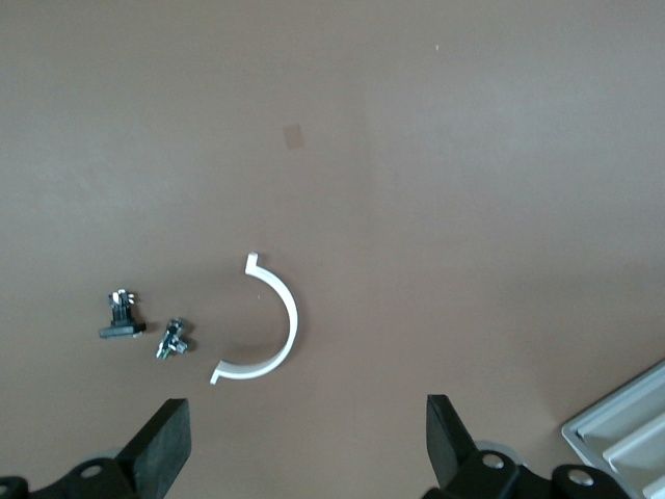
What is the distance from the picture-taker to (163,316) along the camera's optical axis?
57.2 cm

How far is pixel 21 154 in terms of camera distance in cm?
54.2

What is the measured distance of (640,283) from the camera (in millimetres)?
545

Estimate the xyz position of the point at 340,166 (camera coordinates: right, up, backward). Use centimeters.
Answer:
(0.6, 11.5, -53.4)

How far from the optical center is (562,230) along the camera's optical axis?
21.18 inches

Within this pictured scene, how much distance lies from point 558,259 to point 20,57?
76.2cm

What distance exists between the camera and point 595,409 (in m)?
0.567

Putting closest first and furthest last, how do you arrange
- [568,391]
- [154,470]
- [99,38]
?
[154,470]
[99,38]
[568,391]

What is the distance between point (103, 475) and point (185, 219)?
19.04 inches

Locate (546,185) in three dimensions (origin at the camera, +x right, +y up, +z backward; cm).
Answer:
(27.8, 9.1, -52.9)

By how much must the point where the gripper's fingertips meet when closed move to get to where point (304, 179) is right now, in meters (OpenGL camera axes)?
(-0.031, 0.162, -0.373)

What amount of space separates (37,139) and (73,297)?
0.725 feet

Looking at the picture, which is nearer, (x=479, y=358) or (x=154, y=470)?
(x=154, y=470)

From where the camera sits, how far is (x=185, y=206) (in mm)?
548

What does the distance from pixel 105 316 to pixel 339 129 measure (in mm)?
423

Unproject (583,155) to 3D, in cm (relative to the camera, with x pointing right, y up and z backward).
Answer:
(32.4, 12.9, -52.2)

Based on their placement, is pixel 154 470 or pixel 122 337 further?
pixel 122 337

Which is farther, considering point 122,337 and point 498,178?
point 122,337

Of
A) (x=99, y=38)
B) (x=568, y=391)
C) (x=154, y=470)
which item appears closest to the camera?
(x=154, y=470)

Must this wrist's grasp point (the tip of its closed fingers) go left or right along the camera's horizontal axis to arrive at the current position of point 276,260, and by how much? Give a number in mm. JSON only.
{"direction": "left", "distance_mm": 71}

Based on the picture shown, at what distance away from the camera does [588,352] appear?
563mm

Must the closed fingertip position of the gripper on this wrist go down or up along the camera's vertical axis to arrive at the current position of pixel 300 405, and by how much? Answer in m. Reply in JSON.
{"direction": "down", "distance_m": 0.160}

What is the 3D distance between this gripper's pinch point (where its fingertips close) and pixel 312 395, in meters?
0.446

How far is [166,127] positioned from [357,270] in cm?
32.0

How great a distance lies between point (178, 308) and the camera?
22.44 inches

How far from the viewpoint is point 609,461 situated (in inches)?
19.20

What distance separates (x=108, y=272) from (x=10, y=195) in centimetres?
16.7
